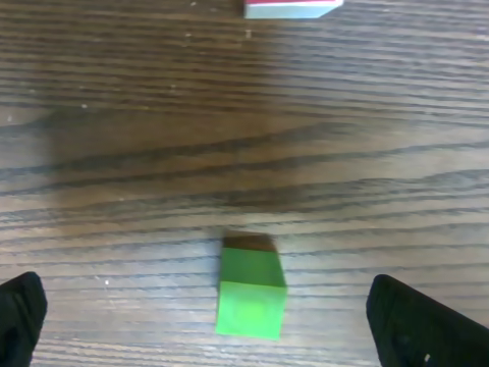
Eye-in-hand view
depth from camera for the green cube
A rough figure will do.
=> 13 centimeters
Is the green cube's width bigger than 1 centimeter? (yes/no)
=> Yes
